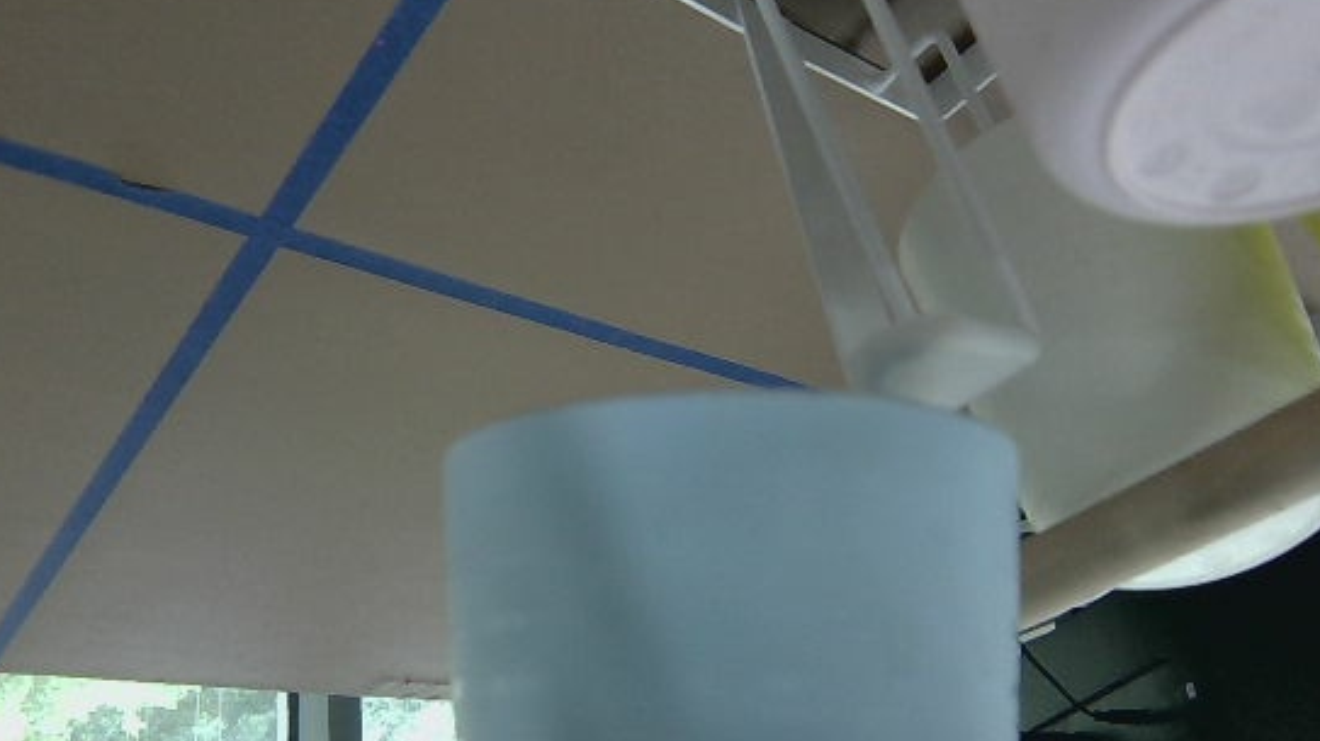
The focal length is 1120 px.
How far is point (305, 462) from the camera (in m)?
0.456
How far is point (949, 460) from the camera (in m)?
0.100
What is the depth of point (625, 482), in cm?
9.3
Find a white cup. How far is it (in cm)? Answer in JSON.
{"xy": [737, 603], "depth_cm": 9.0}
